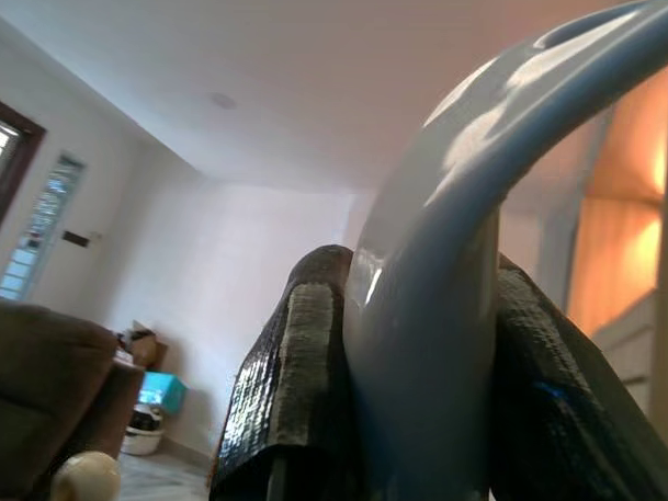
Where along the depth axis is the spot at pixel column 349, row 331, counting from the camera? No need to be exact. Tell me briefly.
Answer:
Close to 6 centimeters.
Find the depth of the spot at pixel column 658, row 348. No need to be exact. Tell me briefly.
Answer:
82 centimeters or so.
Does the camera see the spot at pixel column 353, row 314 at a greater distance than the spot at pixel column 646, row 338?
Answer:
No.
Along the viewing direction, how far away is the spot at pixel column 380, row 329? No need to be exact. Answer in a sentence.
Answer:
It's 6 centimeters away.
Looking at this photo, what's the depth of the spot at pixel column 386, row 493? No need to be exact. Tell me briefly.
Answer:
Somewhere near 6 centimeters.
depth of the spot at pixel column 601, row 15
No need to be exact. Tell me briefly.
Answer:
6 centimeters, roughly.
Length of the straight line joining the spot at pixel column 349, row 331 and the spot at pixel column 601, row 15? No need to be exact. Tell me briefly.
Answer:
Roughly 6 centimeters in a straight line.
